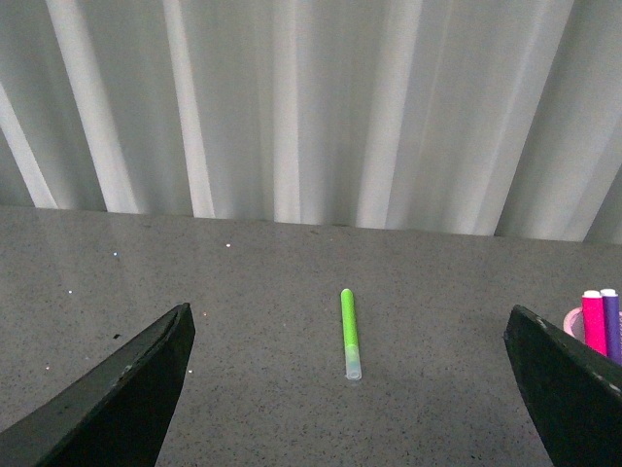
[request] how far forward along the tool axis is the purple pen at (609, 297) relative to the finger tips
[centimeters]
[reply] 20.3 centimetres
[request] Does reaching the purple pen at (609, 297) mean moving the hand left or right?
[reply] right
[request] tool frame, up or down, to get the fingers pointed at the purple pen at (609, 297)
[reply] down
